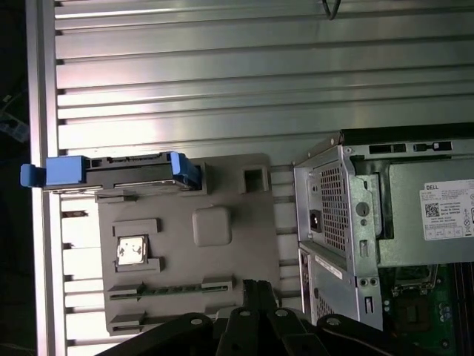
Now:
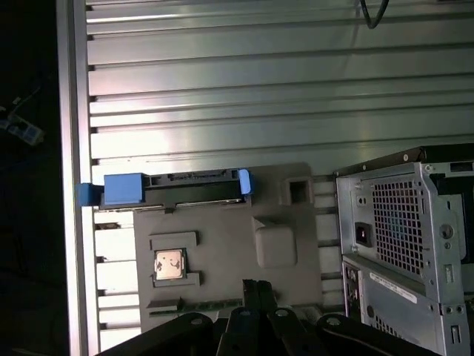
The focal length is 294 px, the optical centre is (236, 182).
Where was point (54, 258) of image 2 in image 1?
hidden
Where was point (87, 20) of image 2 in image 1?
[56, 16]
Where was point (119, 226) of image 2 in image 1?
[86, 214]
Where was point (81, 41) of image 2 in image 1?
[50, 36]
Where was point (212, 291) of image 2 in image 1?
[172, 276]
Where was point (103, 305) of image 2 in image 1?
[69, 290]
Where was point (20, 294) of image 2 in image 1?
[10, 290]
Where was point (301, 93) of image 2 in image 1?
[261, 86]
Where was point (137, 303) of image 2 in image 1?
[101, 288]
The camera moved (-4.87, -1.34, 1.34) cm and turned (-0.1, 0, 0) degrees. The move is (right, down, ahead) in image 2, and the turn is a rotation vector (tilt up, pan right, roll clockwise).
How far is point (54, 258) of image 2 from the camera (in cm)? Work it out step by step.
In image 1: hidden, so can't triangulate
Depth ≈ 109.8 cm
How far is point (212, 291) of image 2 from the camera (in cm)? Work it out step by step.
In image 1: (172, 276)
Lens distortion: small
Corrected for the turn = (172, 276) rotated by (0.1, 0, 0) degrees = (172, 275)
Parallax in x = 172 − 212 = -40 px
Pixels from centre = 172 − 236 = -64 px
Depth = (focal length × move right − pixels from centre × move ahead) / parallax = (294 × (-4.87) − (-64) × 1.34) / (-40) = (-1431.78 − (-85.76)) / (-40) = -1346.02 / (-40) = 33.7 cm
